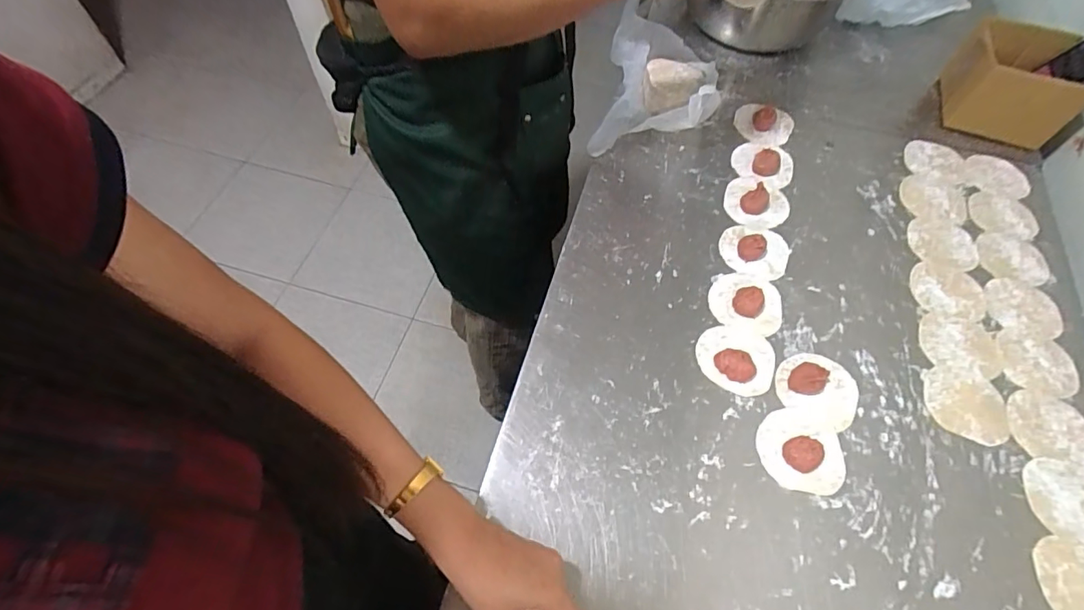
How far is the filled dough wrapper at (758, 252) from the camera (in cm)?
62.7
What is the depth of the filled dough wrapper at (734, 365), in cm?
55.6
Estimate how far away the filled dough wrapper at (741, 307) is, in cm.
59.1
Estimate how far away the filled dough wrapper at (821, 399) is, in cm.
54.8
